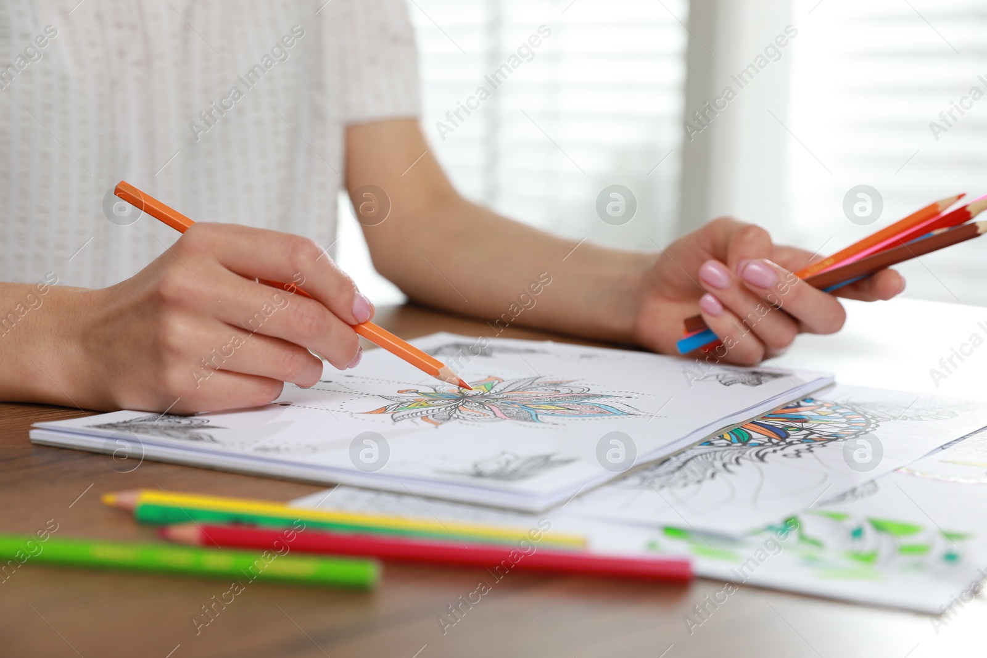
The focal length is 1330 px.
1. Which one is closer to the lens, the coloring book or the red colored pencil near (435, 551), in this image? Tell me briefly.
I'd say the red colored pencil.
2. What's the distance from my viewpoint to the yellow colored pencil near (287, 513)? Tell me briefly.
About 41.2 cm.
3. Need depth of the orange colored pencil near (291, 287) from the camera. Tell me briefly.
Roughly 54.4 cm from the viewpoint.
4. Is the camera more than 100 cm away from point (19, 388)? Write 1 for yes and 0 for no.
0
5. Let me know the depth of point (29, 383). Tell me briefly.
56.4 cm or so.
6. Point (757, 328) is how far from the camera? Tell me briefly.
Depth: 65.0 cm.
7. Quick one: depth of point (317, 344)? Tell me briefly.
54.3 cm, roughly.
